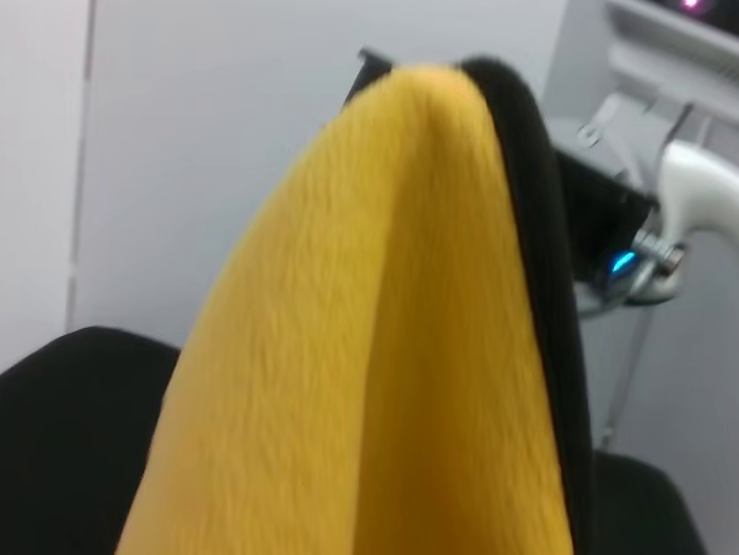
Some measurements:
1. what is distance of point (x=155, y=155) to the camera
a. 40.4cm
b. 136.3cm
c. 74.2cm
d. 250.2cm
c. 74.2cm
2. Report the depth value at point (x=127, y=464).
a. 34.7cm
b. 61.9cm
b. 61.9cm
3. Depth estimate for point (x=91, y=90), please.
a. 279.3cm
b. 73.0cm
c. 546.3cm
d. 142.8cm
b. 73.0cm
